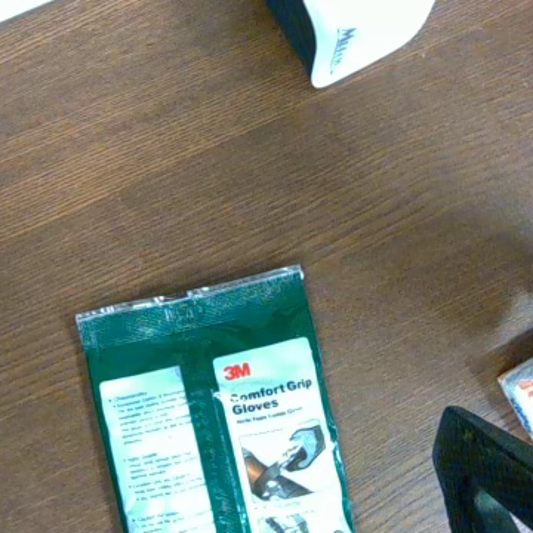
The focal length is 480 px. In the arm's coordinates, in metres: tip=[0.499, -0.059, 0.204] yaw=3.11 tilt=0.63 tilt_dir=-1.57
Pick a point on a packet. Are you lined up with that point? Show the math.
Packet: at (218, 424)
Where the gripper would land, going straight down: (205, 380)
Error right in the picture ≈ 0.008 m
Error up in the picture ≈ -0.026 m
Picture right, in the arm's axes = (cos(yaw), sin(yaw)) = (cos(3.11), sin(3.11)) = (-1.000, 0.032)
Picture up, in the arm's axes = (-sin(yaw), cos(yaw)) = (-0.032, -1.000)
Move = error right * picture right + error up * picture up = 0.008 * (-1.000, 0.032) + (-0.026) * (-0.032, -1.000) = (-0.007, 0.026) m
Goal = tip + move = (0.499, -0.059) + (-0.007, 0.026) = (0.492, -0.033) m
Distance to move = sqrt((-0.007)^2 + 0.026^2) = 0.027 m
Lined up (within 0.02 m)? 0.027 >= 0.02, so no
